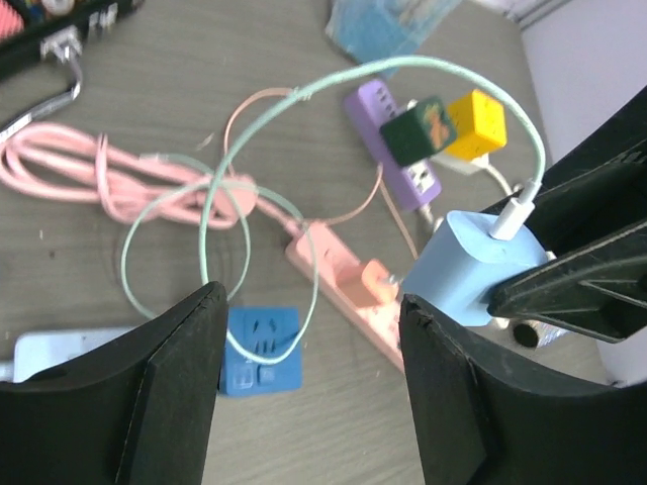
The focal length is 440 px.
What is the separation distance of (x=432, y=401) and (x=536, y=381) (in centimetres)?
4.0

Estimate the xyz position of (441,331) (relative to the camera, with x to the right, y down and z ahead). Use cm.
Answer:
(2.7, 2.1, 10.1)

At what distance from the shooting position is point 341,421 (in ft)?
1.398

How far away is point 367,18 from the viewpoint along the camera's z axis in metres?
0.501

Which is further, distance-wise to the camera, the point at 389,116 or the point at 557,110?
the point at 557,110

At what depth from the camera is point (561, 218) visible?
0.207 m

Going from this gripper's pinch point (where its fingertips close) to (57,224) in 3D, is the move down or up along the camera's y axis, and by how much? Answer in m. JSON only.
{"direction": "up", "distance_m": 0.032}

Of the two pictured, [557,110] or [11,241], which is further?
[557,110]

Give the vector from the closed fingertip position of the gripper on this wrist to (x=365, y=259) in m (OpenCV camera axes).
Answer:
(0.051, 0.000, 0.342)

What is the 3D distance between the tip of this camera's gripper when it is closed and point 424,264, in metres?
0.054

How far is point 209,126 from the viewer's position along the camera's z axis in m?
0.415

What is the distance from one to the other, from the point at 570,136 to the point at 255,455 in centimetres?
80.5

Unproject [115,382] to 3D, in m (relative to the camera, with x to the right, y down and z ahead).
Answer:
(-0.032, 0.022, 0.067)

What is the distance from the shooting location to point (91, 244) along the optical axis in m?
0.334

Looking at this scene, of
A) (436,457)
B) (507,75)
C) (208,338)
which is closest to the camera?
(436,457)

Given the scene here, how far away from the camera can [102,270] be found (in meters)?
0.334

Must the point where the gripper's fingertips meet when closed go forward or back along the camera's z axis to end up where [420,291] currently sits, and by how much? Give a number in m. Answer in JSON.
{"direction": "forward", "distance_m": 0.029}

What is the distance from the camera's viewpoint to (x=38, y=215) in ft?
1.042

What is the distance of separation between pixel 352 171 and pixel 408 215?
96mm

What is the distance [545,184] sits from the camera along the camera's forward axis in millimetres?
187

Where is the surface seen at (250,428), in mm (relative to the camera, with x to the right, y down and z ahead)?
(-63, 160, 373)

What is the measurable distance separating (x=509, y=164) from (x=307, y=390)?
519 mm

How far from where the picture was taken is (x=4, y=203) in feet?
1.008

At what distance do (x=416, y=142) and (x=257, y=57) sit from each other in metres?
0.195

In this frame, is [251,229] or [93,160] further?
[251,229]

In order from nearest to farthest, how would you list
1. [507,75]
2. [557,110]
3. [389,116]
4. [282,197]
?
[282,197] → [389,116] → [507,75] → [557,110]

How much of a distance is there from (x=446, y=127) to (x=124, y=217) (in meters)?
0.343
